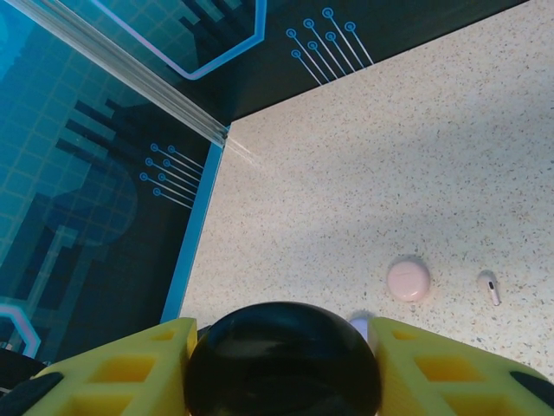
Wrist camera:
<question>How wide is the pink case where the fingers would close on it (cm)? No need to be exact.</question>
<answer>5</answer>
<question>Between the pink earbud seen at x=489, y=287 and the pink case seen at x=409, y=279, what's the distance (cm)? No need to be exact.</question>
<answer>8</answer>
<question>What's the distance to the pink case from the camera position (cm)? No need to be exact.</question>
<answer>39</answer>
